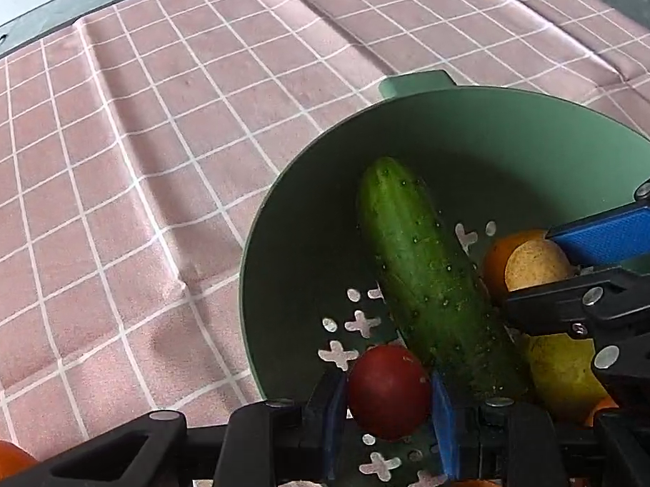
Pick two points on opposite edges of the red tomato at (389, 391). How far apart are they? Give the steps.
True size ~ 2.8 cm
Endpoints: (389, 345), (389, 440)
Apparent size = 440 - 345 = 95 px
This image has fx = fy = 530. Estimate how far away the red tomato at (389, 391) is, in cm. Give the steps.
Distance from the camera = focal length * true size / apparent size = 530 * 2.8 / 95 = 15.6 cm
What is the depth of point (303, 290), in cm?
21.1
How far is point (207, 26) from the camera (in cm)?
38.9
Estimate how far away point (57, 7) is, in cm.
118.1
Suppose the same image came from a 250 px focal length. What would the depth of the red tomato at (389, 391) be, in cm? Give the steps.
Distance from the camera = focal length * true size / apparent size = 250 * 2.8 / 95 = 7.4 cm
